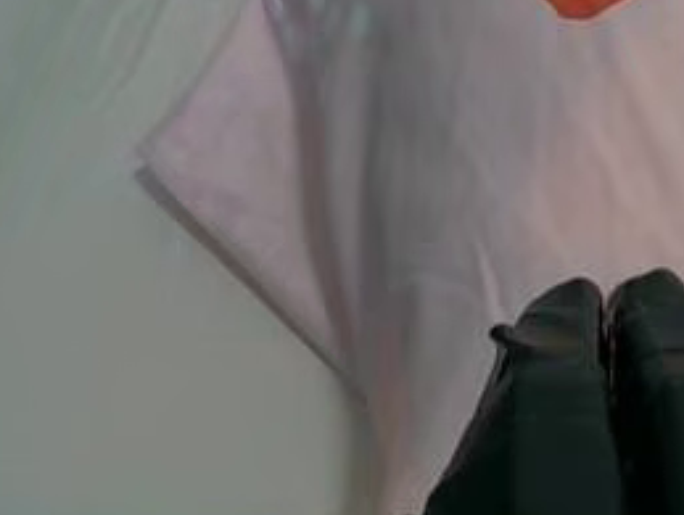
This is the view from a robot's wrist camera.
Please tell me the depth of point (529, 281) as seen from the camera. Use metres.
Approx. 0.267 metres
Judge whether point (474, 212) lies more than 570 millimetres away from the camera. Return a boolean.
False
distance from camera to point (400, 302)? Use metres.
Approx. 0.307 metres
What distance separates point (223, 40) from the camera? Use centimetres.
Approx. 47.4 centimetres
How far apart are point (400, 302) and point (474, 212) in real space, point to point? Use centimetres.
Approx. 3.7 centimetres
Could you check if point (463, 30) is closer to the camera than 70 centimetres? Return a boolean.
True
